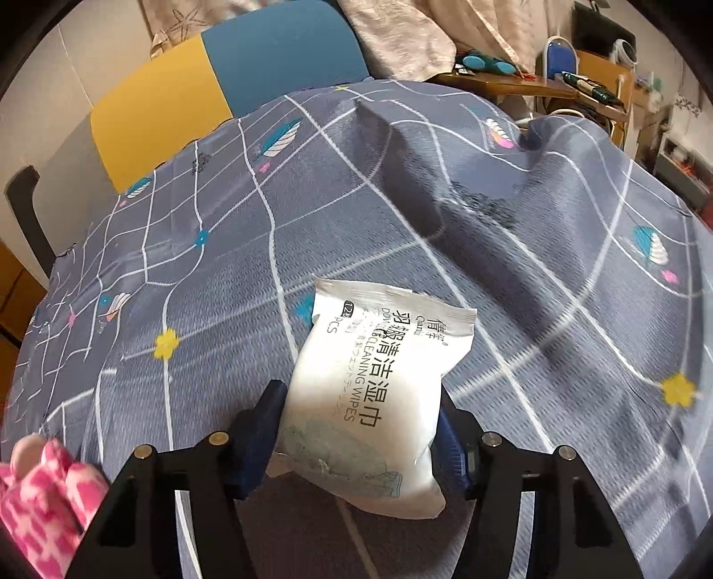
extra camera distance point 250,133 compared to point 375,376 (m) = 0.255
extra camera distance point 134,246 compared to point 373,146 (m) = 0.087
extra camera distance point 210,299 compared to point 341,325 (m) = 0.066
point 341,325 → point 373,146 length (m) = 0.202
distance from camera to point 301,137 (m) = 0.284
